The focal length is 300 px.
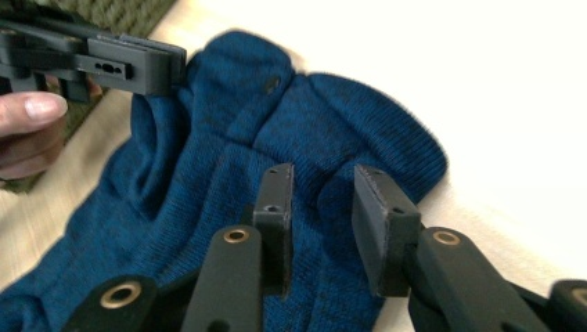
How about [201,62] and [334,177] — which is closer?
[334,177]

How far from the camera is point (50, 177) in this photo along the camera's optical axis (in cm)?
27.9

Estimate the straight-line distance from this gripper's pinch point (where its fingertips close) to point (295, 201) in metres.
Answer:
0.011

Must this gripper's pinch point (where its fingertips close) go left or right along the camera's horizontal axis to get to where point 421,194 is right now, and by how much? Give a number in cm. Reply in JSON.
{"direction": "right", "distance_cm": 3.3}

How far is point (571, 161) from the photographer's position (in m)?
0.101

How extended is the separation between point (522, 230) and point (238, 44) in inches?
6.58

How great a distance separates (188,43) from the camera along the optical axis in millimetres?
247

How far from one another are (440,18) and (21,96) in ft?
0.716

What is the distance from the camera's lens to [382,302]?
0.300 ft

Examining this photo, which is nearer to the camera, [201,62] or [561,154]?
[561,154]

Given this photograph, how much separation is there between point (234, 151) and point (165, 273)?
7.0 centimetres

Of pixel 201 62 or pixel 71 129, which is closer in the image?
pixel 201 62

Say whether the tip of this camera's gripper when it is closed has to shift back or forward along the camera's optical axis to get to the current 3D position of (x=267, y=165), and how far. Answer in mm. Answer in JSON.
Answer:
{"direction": "forward", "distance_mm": 21}

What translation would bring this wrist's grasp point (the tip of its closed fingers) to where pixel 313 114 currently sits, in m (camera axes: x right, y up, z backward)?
(0.000, 0.030, -0.023)

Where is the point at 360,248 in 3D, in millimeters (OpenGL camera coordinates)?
(21, -25, -92)

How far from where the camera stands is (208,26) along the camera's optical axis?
0.242 meters

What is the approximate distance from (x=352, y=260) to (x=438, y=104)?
0.079 metres

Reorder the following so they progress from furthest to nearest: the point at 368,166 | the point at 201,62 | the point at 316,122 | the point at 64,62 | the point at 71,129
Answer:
the point at 71,129, the point at 201,62, the point at 64,62, the point at 316,122, the point at 368,166

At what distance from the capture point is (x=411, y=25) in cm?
15.1

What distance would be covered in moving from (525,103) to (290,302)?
0.115 metres

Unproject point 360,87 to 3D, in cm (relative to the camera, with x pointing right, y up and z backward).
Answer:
(2.9, 3.3, -12.8)

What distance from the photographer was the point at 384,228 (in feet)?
0.238

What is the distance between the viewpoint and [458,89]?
12.8 centimetres

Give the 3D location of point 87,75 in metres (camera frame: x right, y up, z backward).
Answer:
(-0.114, 0.050, -0.166)

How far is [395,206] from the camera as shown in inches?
2.90

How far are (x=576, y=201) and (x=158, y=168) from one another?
186 millimetres

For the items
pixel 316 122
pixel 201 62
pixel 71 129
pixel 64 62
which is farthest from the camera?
pixel 71 129
